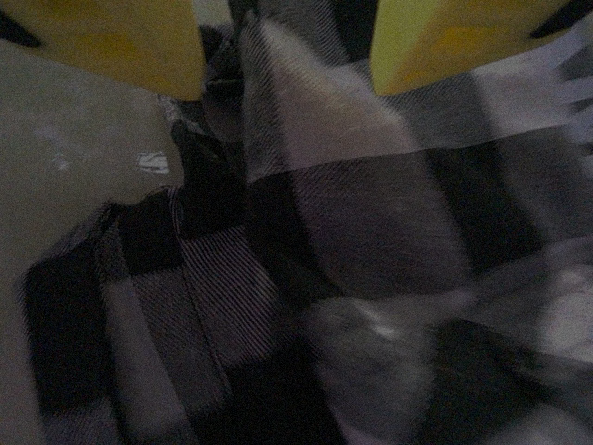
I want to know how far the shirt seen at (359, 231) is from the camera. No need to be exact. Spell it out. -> Nine centimetres.
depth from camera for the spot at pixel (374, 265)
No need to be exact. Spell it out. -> Nine centimetres.
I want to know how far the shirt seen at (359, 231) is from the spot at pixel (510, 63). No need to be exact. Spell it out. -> Eight centimetres.
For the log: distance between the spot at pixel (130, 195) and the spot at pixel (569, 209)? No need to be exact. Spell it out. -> Fourteen centimetres.
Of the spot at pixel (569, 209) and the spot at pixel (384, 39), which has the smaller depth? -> The spot at pixel (384, 39).
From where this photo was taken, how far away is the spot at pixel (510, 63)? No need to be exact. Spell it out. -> Twelve centimetres.
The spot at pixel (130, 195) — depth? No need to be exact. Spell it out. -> Twelve centimetres.
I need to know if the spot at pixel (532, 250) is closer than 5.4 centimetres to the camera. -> No.
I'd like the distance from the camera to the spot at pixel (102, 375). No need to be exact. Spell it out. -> Nine centimetres.
